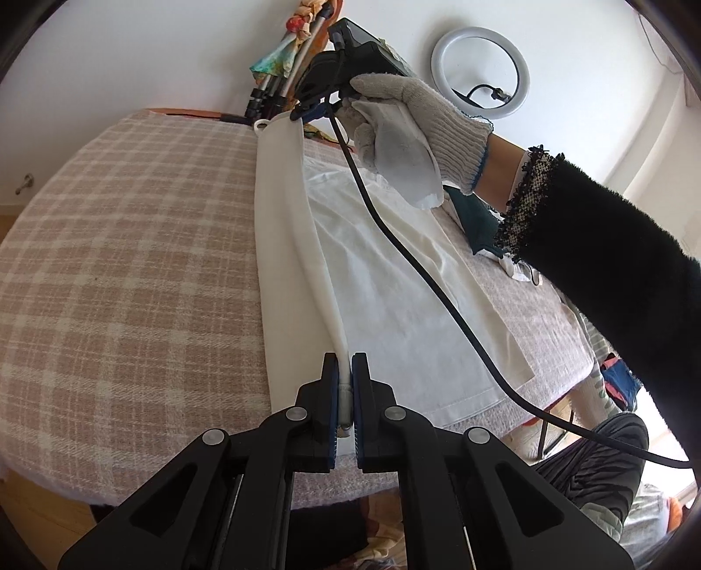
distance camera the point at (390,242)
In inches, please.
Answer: 12.5 in
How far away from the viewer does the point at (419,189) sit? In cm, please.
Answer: 19.9 cm
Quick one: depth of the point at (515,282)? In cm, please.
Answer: 47.9 cm
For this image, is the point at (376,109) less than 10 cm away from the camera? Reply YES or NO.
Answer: NO
